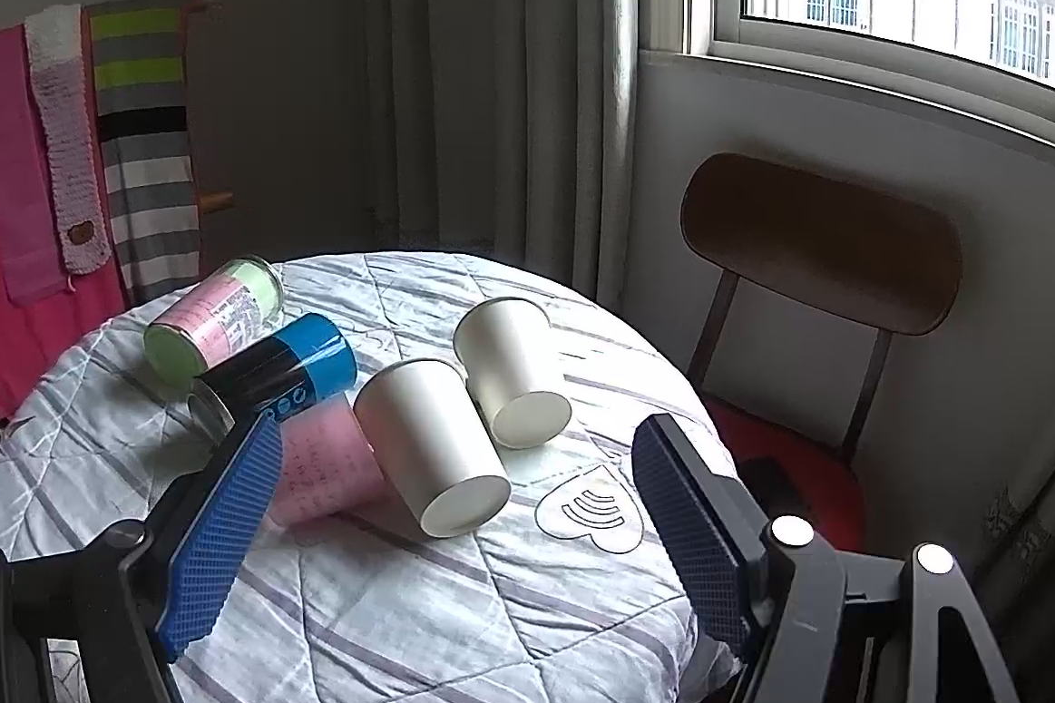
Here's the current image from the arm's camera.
**If the white paper cup located at (416, 414) stays put and the can located at (235, 304) is nudged so they separate, which way is the can located at (235, 304) nudged, left or right, as the camera sees it?**
left

**Looking from the camera, should the label 'the white paper cup located at (416, 414) is on the right of the can located at (235, 304)' be rejected?**
no

